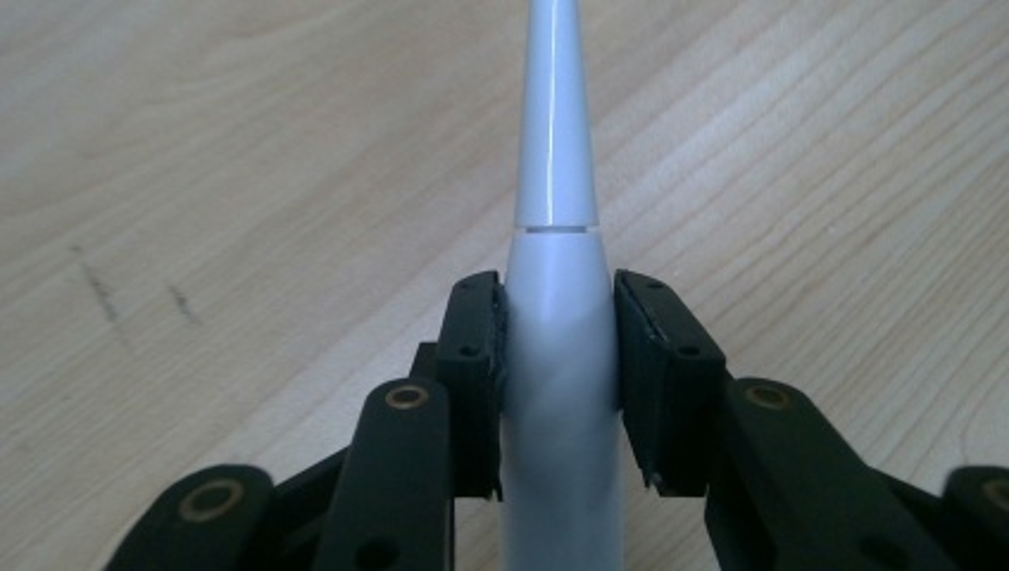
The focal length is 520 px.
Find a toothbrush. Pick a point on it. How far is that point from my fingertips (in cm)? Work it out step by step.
Where the fingertips would meet: pixel (548, 319), depth ≈ 11.4 cm
Toothbrush: pixel (562, 517), depth ≈ 9.1 cm
Ahead = object depth − fingertip depth = 9.1 − 11.4 = -2.3 cm
Right of the fingertips ≈ 0.1 cm
Down from the fingertips ≈ 3.3 cm
Total distance = √(ahead² + right² + down²) = √((-2.3)² + 0.1² + 3.3²) = 4.0 cm
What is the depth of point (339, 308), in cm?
15.3
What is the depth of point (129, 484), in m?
0.15
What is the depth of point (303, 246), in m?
0.16
